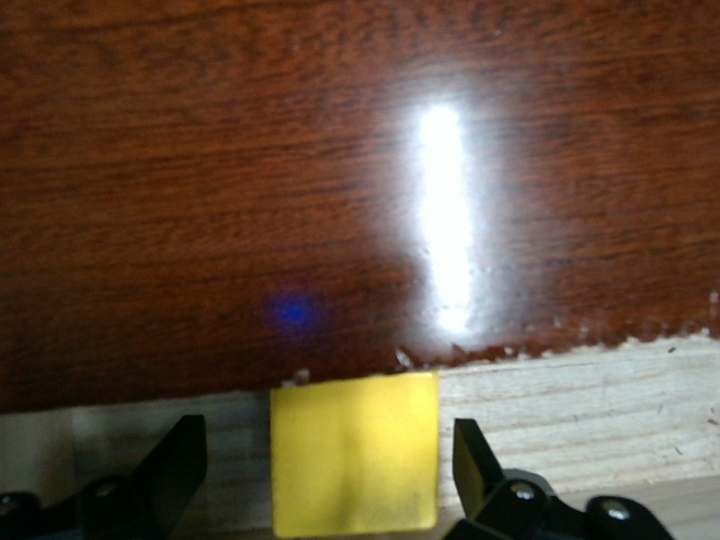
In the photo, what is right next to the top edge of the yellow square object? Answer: a shiny reddish-brown wooden surface
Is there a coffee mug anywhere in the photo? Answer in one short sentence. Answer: No, there is no coffee mug in the photo.
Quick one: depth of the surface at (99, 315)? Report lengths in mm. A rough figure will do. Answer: 81 mm
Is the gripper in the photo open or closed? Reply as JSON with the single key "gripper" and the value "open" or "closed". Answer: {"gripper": "open"}
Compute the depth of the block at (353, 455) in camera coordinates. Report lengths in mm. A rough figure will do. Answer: 125 mm
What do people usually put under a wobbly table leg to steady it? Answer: folded paper or a thin wedge
